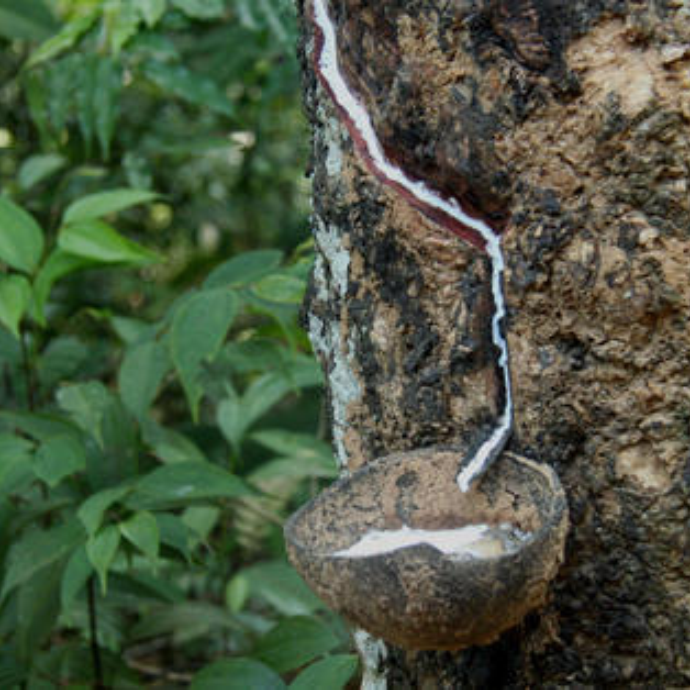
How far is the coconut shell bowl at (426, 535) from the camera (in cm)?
106.3
